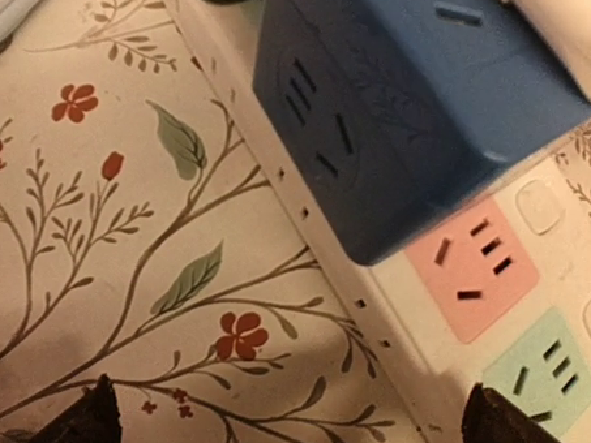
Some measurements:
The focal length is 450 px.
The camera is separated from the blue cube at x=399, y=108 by 6 cm.
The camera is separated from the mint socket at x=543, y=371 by 11 cm.
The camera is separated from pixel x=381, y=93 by 6 cm.
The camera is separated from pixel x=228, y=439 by 12 cm.
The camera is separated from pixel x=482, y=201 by 12 cm.
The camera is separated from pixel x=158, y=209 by 13 cm.
